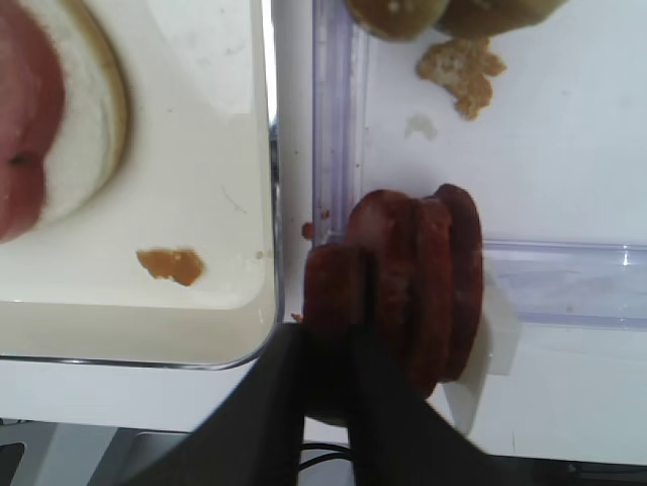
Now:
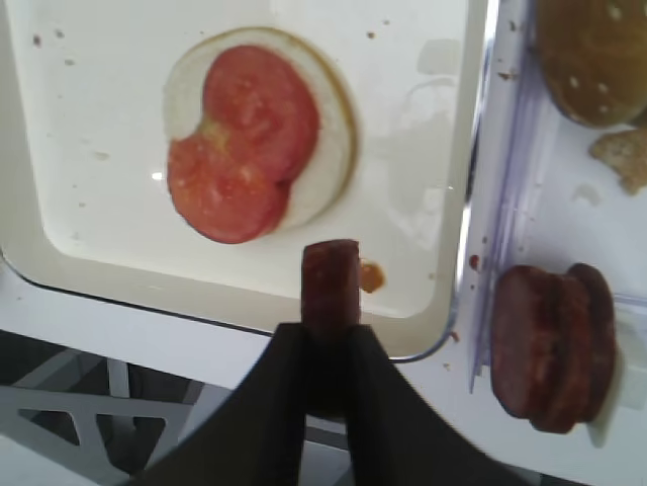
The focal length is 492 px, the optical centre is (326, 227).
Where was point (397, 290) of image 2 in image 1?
[223, 276]
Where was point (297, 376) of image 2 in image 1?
on the gripper
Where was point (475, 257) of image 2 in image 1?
[308, 225]
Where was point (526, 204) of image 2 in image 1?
[355, 151]
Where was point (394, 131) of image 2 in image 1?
[176, 72]
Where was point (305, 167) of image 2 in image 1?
[56, 134]
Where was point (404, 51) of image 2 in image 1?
out of view
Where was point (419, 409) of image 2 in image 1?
on the gripper
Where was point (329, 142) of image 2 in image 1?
[80, 94]
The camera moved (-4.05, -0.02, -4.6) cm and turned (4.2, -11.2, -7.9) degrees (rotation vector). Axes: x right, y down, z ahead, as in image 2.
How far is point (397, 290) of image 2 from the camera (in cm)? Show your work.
In image 1: (223, 276)
Lens distortion: small
Corrected for the turn = (223, 276) rotated by (-4.2, 11.2, 7.9) degrees = (312, 303)
Parallax in x = 312 − 397 = -85 px
Pixels from centre = 312 − 326 = -14 px
Depth = (focal length × move right − pixels from centre × move ahead) / parallax = (492 × (-4.05) − (-14) × (-4.6)) / (-85) = (-1992.6 − 64.4) / (-85) = -2057 / (-85) = 24.2 cm
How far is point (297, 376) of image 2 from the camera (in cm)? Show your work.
In image 1: it moves with the camera, so can't triangulate
Depth ≈ 9.8 cm
